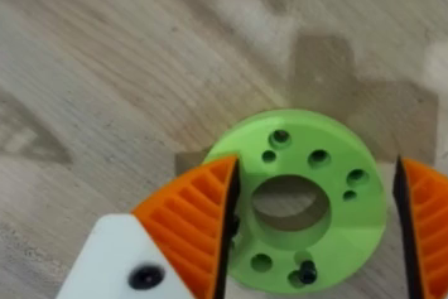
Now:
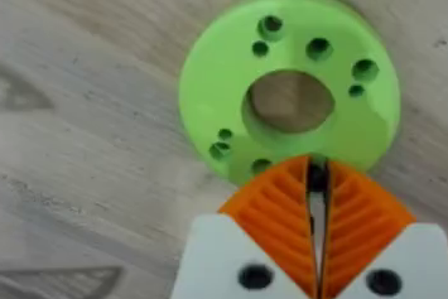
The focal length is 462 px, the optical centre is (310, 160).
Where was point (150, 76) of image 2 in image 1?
[173, 152]
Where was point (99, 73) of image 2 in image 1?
[125, 141]
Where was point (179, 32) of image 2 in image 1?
[211, 119]
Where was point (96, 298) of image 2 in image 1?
out of view
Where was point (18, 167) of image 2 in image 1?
[13, 212]
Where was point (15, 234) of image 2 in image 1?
out of view
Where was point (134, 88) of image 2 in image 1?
[154, 160]
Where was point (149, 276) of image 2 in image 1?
out of view
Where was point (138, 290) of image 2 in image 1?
out of view
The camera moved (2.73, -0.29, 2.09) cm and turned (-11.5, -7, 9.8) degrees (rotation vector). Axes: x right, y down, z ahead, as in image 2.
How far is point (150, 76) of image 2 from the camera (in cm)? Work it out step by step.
Same point in image 1: (173, 152)
Lens distortion: small
Corrected for the turn = (173, 152) rotated by (11.5, 7, -9.8) degrees = (223, 78)
Disparity in x = 223 - 150 = 73 px
Pixels from centre = 223 - 310 = -87 px
Depth = (focal length * move right - pixels from centre * move ahead) / disparity = (462 * 2.73 - (-87) * 2.09) / 73 = (1261.26 - (-181.83)) / 73 = 1443.09 / 73 = 19.8 cm
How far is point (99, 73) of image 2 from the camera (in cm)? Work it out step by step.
Same point in image 1: (125, 141)
Lens distortion: small
Corrected for the turn = (125, 141) rotated by (11.5, 7, -9.8) degrees = (176, 76)
Disparity in x = 176 - 99 = 77 px
Pixels from centre = 176 - 310 = -134 px
Depth = (focal length * move right - pixels from centre * move ahead) / disparity = (462 * 2.73 - (-134) * 2.09) / 77 = (1261.26 - (-280.06)) / 77 = 1541.32 / 77 = 20.0 cm
